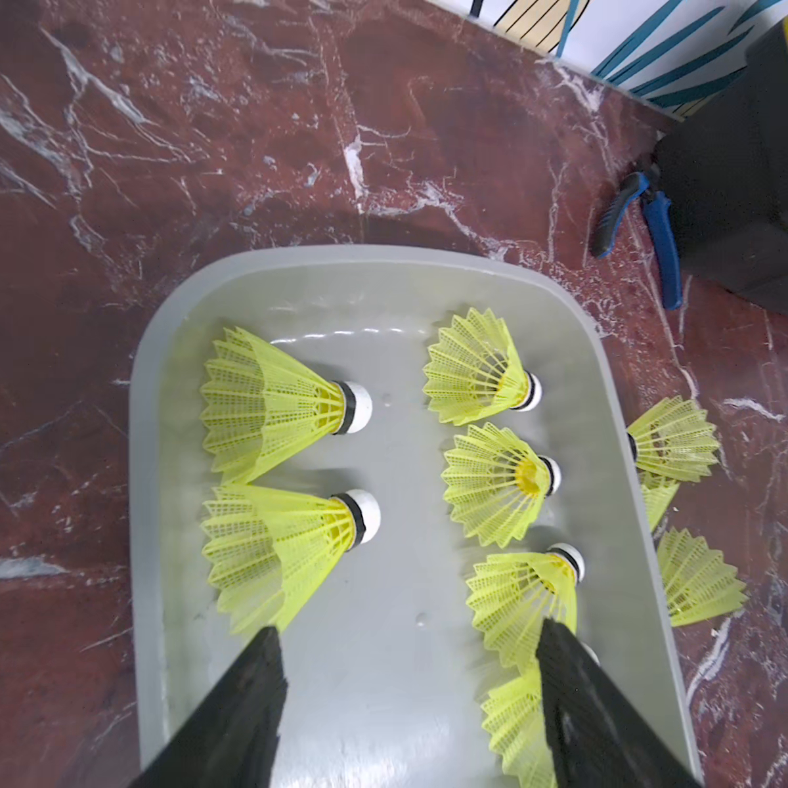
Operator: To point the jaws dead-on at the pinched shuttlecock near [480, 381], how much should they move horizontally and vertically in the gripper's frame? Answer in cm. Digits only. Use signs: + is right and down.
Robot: 4.0, 2.2
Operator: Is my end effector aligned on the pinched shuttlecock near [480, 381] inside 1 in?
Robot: No
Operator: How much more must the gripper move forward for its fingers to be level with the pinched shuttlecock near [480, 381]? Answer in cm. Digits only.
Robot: 16.8
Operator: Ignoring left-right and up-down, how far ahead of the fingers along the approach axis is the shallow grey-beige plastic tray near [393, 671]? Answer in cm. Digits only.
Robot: 8.5
